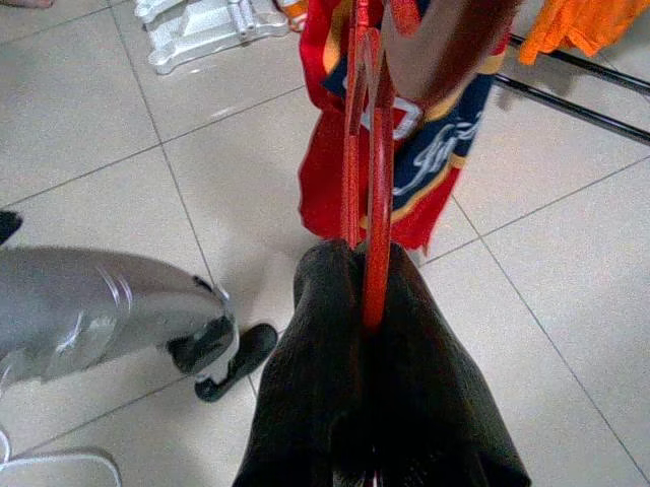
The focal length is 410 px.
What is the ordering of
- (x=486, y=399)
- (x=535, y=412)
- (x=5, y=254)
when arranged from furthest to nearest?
(x=535, y=412) → (x=5, y=254) → (x=486, y=399)

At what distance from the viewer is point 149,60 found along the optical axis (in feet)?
3.591

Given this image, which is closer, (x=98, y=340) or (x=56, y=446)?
(x=98, y=340)

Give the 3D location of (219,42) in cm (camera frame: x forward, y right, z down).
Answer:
(108.4, -27.7, -52.6)

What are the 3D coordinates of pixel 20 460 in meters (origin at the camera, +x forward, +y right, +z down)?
(0.726, -0.535, 0.388)

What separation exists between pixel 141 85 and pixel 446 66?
1.201m

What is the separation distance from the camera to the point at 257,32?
3.550 ft

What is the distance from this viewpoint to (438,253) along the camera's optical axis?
2.731 feet

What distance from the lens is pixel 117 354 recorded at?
34.2 cm

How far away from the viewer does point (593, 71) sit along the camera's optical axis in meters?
0.944

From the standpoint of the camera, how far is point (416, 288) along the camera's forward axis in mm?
74

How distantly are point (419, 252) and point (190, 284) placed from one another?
0.517 metres

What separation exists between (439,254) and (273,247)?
1.119 feet

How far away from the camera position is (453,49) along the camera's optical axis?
5.7cm

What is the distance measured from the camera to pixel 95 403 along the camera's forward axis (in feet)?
2.542

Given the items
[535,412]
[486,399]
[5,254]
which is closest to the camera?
[486,399]

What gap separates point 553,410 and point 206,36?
116.5 cm

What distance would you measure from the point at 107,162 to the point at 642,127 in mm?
1224

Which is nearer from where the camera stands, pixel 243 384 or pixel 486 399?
pixel 486 399

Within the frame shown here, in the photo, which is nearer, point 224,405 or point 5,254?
point 5,254

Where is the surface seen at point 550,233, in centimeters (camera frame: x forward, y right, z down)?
(82.6, 45.9, -1.3)

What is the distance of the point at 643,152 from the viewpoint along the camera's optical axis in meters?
0.868

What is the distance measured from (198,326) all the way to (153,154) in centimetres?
67.3
